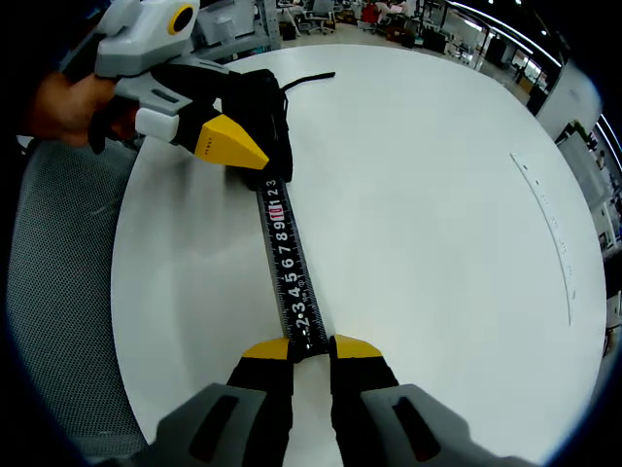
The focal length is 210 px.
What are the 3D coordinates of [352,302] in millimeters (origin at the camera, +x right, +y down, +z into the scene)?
(26, 41, 133)

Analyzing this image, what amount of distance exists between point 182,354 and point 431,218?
233 mm

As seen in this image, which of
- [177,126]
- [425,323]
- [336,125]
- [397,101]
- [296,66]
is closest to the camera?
[177,126]

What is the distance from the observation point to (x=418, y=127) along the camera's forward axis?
0.651ft

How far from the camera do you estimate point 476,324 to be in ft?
0.39

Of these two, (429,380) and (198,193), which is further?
(198,193)

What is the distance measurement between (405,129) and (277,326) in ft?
0.78

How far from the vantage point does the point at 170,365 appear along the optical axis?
4.49 inches

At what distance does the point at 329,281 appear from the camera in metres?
0.14

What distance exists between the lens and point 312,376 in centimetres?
11.5

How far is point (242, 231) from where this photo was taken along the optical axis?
0.507 feet

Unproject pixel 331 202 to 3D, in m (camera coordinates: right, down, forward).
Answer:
(0.014, -0.030, 0.161)

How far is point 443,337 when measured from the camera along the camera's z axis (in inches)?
4.70

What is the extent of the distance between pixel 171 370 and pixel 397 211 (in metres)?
0.23

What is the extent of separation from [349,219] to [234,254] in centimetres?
9.1

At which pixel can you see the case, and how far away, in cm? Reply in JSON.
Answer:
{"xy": [258, 121], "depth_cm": 12.0}

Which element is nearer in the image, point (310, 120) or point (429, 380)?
point (429, 380)

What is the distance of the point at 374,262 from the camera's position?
5.61 inches
